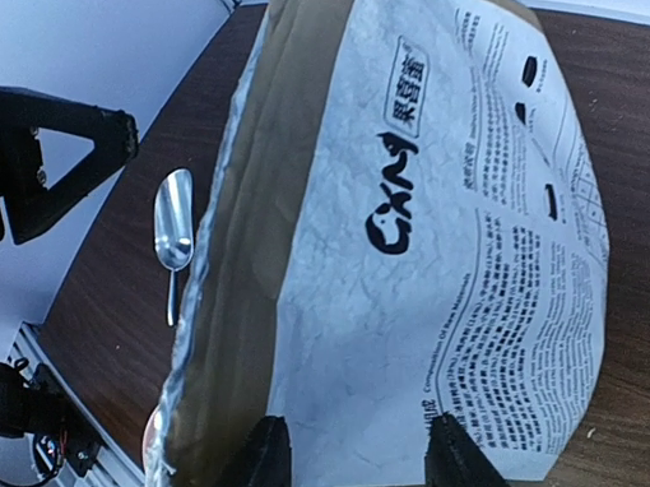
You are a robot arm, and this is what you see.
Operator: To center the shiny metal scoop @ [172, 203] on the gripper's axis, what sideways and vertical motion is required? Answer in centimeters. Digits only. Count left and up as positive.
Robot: +20.8, -10.1
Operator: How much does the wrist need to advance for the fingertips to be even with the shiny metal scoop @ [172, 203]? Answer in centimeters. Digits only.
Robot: 36.8
